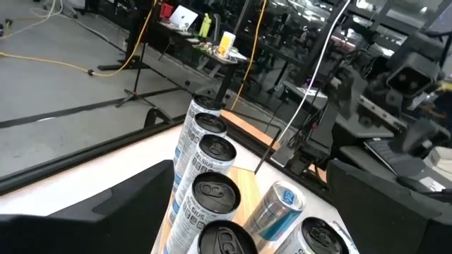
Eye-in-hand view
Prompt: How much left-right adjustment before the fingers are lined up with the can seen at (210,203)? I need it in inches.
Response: left: 1.1

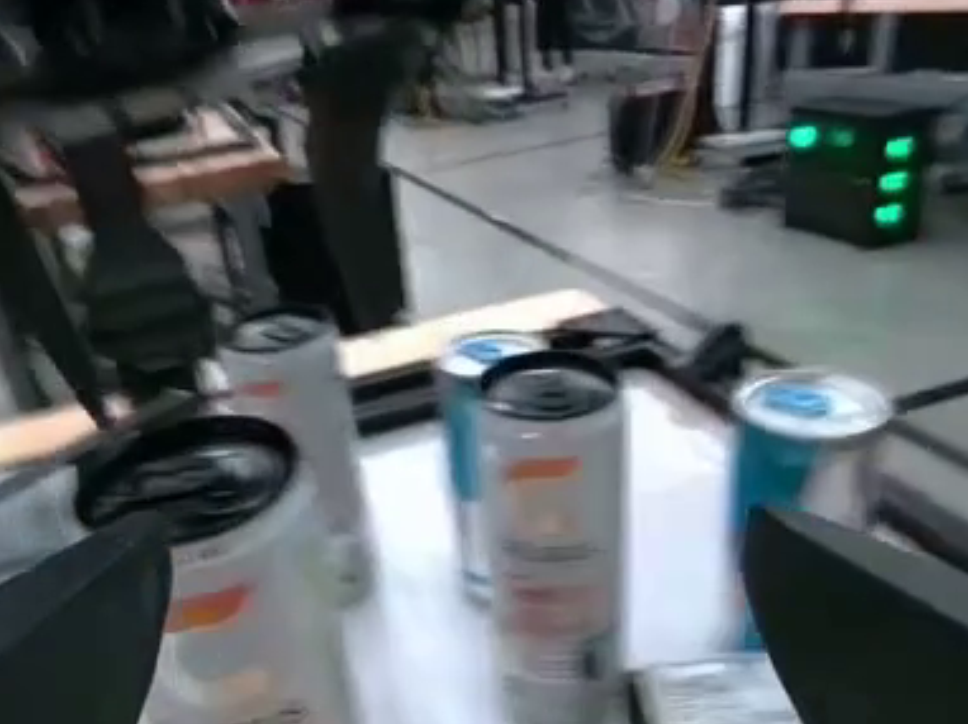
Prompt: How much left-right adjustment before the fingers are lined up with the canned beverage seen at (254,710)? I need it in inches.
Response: left: 1.6

